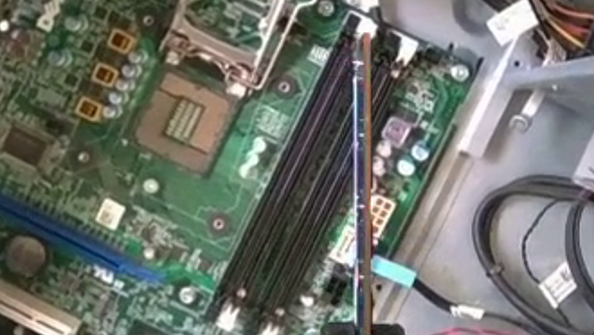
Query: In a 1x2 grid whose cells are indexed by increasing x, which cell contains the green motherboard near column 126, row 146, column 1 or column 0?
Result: column 0
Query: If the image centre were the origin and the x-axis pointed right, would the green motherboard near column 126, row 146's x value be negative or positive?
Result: negative
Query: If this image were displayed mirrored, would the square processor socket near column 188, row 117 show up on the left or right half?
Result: right
